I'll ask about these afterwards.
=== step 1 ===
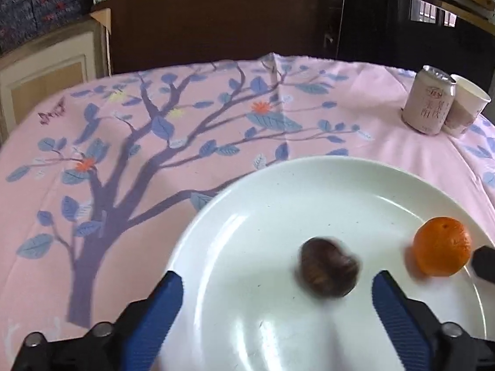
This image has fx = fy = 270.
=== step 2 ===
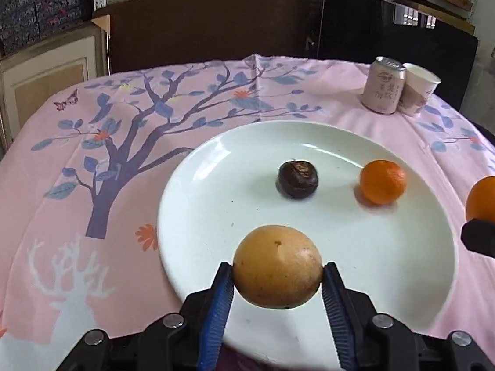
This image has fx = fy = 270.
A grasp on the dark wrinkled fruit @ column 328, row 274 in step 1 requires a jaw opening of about 39 millimeters.
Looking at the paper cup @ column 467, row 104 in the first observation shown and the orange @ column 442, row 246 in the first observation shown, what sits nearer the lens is the orange.
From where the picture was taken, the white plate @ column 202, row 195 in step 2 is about 233 millimeters away.
